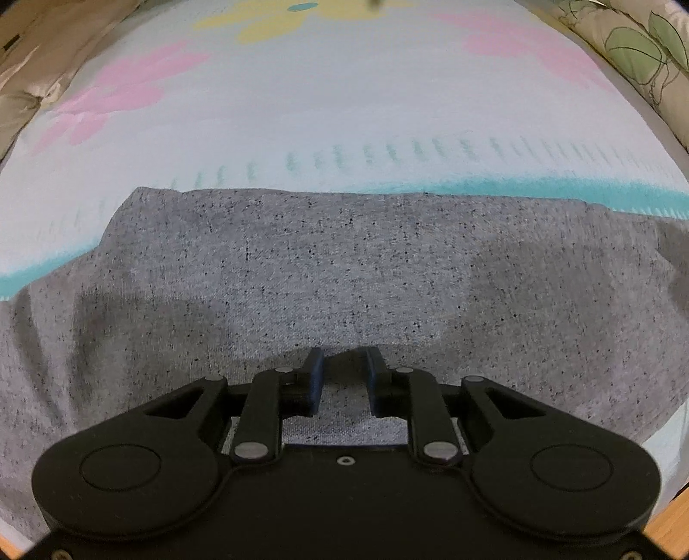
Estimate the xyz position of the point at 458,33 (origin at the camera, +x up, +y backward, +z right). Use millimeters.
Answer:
(346, -307, 150)

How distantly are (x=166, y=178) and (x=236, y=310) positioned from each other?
0.18 m

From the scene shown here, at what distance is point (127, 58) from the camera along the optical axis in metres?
0.36

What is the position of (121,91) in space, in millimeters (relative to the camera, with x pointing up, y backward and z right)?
(300, -320, -337)

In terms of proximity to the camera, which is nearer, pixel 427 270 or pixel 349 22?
pixel 427 270

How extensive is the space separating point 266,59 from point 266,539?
44.3 centimetres

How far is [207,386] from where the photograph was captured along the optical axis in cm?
8.9

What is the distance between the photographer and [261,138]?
25.8 centimetres

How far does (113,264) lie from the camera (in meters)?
0.17

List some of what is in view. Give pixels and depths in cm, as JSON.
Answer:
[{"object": "grey pants", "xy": [344, 267], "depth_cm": 17.5}]

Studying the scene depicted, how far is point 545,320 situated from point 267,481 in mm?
174

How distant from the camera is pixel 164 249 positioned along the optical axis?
17.4 centimetres

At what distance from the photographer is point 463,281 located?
17.2 cm

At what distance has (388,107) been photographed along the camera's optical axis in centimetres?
25.3

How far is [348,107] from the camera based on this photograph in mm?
261

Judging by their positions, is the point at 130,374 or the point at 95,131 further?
the point at 95,131

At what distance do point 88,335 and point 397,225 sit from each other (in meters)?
0.21
